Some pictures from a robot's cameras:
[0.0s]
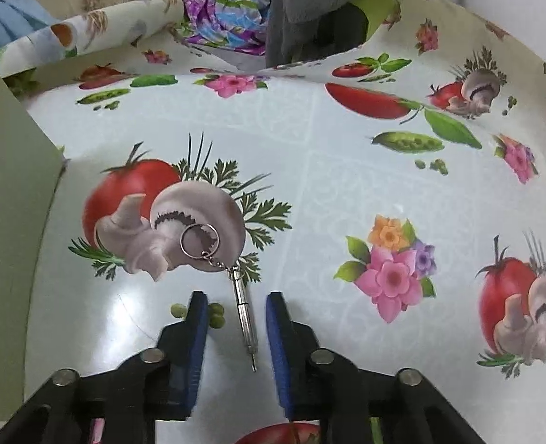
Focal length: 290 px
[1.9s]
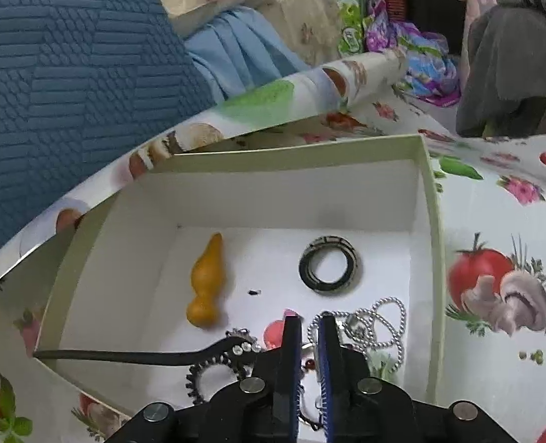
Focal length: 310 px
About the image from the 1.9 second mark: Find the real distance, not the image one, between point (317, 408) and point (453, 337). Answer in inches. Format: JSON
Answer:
{"value_in": 4.4}
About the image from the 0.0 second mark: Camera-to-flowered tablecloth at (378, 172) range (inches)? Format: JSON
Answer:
{"value_in": 6.6}
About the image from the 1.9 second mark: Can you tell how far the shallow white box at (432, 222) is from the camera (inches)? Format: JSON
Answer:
{"value_in": 5.5}
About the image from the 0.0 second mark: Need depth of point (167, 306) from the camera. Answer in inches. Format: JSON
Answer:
{"value_in": 5.0}
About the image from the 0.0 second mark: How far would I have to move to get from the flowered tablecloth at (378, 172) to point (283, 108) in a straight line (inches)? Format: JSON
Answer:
{"value_in": 3.0}
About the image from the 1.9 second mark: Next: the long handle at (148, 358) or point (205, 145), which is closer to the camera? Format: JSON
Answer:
{"value": "long handle at (148, 358)"}
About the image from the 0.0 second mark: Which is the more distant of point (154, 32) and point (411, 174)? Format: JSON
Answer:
{"value": "point (154, 32)"}
